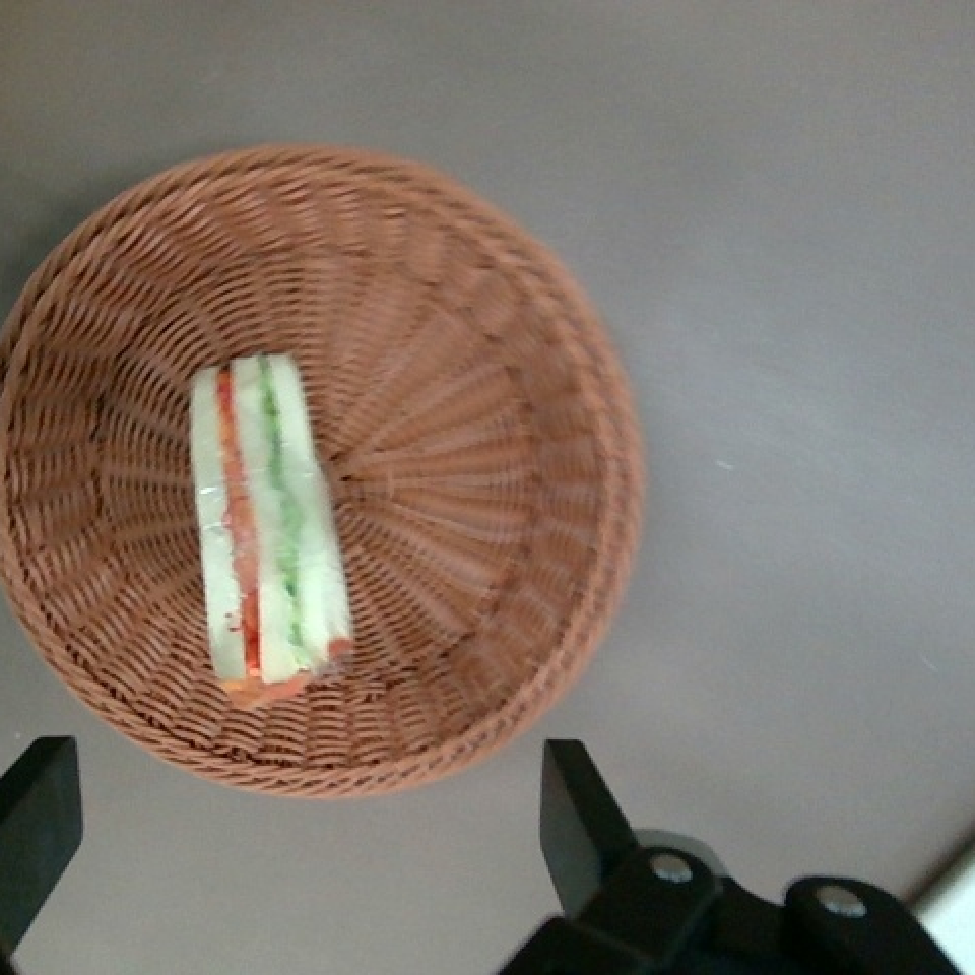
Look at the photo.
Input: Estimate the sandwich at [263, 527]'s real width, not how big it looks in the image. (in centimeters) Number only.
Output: 5.5
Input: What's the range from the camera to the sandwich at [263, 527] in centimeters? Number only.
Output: 31.4
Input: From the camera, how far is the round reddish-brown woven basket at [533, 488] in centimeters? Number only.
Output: 37.6
